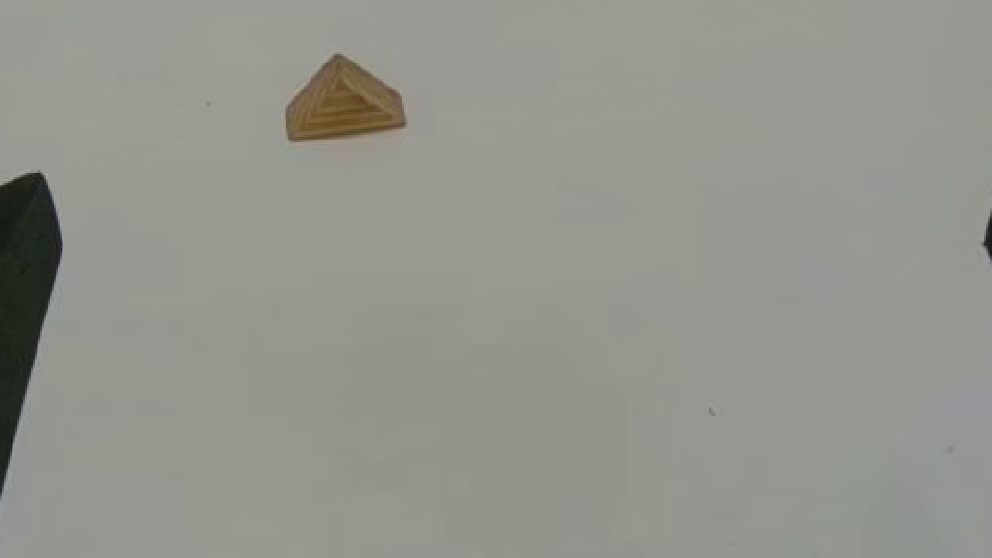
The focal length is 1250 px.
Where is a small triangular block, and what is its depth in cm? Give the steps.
Pixel: (343, 104)
Edges: (291, 101), (392, 88)
Span in pixels = √((392 − 291)² + (101 − 88)²) = 102 px
Physical span ≈ 4.2 cm
Distance = focal length × physical span ÷ span in pixels = 1250 × 4.2 ÷ 102 = 51.5 cm
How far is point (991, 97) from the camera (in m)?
0.499
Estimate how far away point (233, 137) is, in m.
0.509
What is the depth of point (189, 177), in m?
0.489
